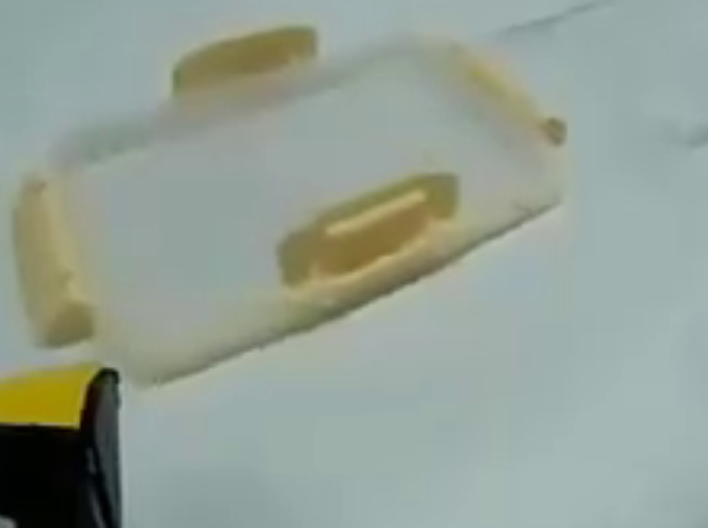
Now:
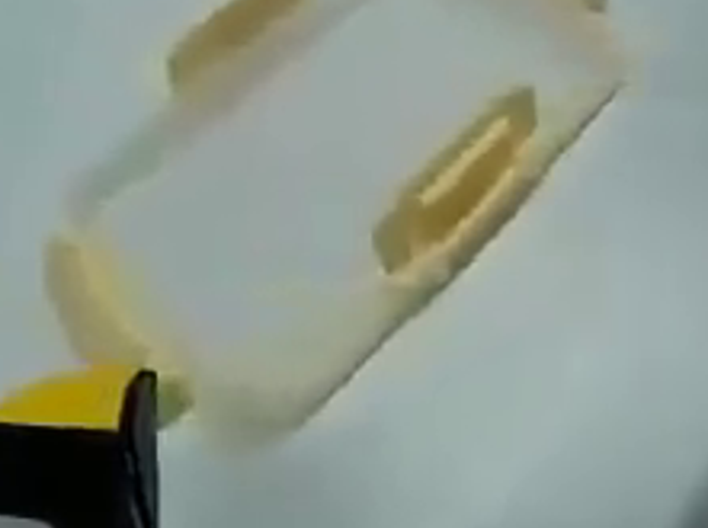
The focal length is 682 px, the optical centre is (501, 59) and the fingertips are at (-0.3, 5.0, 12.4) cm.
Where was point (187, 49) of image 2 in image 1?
[193, 65]
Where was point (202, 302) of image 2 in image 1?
[132, 264]
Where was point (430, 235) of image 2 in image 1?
[332, 267]
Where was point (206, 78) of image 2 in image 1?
[202, 95]
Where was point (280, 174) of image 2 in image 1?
[235, 188]
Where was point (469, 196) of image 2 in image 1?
[376, 247]
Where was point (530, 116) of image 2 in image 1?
[449, 200]
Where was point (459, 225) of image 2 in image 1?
[362, 269]
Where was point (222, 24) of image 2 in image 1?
[229, 53]
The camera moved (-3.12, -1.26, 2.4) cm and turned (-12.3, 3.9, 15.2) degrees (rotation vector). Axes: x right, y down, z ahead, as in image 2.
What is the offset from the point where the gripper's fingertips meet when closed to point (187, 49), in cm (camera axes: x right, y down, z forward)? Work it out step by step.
In image 1: (193, 65)
Lens distortion: noticeable, but triangulation still works here
Without the rotation = (193, 65) rotated by (12.3, -3.9, -15.2) degrees = (126, 7)
Shift in x = 126 - 187 = -61 px
Pixels from centre = 126 - 501 = -375 px
Depth = (focal length · move right - pixels from centre · move ahead) / shift = (682 · (-3.12) - (-375) · 2.4) / (-61) = (-2127.84 - (-900)) / (-61) = -1227.84 / (-61) = 20.1 cm
Right of the camera ≈ -10.1 cm
Down from the camera ≈ -0.3 cm
From the fingertips = (right, down, depth) - fingertips = (-10.1, -0.3, 20.1) - (-0.3, 5.0, 12.4) = (-9.8, -5.3, 7.7) cm
Between the fingers? no
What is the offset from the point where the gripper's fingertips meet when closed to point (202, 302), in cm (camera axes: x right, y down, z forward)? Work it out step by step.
In image 1: (132, 264)
Lens distortion: too large to triangulate
Depth ≈ 16.7 cm
Right of the camera ≈ -8.3 cm
Down from the camera ≈ 6.8 cm
From the fingertips = (right, down, depth) - fingertips = (-8.3, 6.8, 16.7) - (-0.3, 5.0, 12.4) = (-8.0, 1.8, 4.3) cm
Between the fingers? no
